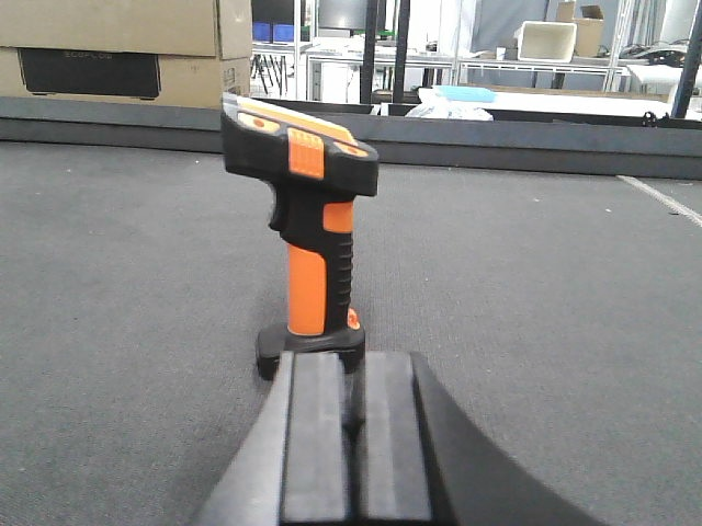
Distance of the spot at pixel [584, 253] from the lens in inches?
Roughly 24.1 inches

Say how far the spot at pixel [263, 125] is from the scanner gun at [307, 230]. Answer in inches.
Roughly 2.9 inches

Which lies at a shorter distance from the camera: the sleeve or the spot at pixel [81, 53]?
Sleeve not found

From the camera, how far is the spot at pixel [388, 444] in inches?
Roughly 3.4 inches

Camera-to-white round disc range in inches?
Not in frame

